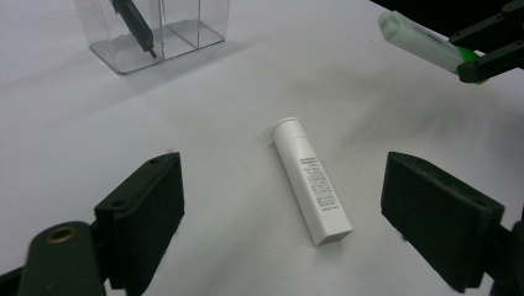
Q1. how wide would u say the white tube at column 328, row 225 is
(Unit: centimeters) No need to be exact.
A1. Looks like 2 cm.

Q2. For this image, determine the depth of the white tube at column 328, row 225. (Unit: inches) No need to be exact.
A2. The depth is 6 in.

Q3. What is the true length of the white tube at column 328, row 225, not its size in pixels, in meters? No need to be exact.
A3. I'd guess 0.09 m.

